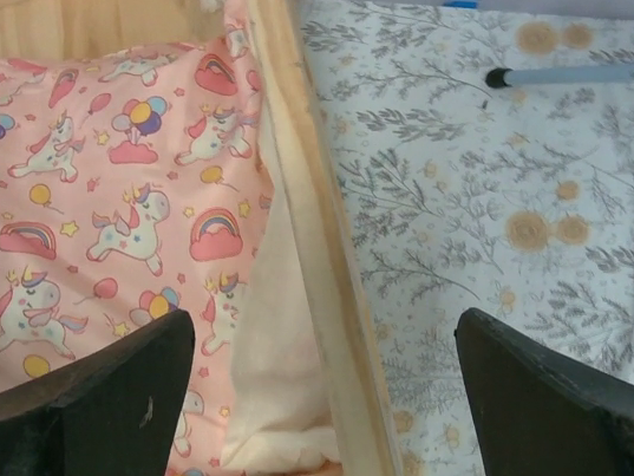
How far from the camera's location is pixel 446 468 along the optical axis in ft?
1.412

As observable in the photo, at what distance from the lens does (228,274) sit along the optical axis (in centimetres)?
30.8

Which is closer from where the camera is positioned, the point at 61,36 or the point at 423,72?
the point at 61,36

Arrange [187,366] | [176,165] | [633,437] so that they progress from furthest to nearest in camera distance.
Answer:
[176,165] → [187,366] → [633,437]

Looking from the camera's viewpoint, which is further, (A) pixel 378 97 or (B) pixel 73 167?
(A) pixel 378 97

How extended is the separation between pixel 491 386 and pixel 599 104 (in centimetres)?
47.4

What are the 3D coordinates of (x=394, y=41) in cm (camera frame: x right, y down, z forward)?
(8.2, -20.4, 53.8)

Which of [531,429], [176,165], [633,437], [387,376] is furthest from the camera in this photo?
[387,376]

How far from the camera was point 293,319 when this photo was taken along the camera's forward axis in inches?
11.69

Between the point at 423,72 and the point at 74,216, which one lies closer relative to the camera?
the point at 74,216

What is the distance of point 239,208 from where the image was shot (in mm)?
310

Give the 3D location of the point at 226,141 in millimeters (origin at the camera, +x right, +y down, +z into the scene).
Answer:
(-57, -61, 325)

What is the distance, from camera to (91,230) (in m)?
0.329

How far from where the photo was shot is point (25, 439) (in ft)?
0.221

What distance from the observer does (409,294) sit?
1.546 feet

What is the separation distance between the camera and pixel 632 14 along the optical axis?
513 mm

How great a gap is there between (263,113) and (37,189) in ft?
0.531

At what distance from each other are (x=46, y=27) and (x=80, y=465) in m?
0.499

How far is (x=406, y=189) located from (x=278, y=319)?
0.810 ft

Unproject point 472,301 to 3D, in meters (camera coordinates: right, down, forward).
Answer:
(0.143, 0.059, 0.462)

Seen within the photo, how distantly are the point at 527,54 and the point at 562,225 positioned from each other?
180mm

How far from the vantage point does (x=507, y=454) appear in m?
0.106

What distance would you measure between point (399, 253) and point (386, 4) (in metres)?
0.273
